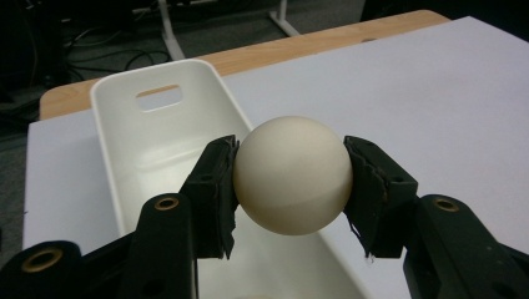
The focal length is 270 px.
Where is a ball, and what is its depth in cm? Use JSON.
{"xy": [292, 168], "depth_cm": 8.4}
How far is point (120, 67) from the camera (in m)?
1.454
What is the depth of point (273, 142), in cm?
8.9
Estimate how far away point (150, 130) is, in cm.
26.8
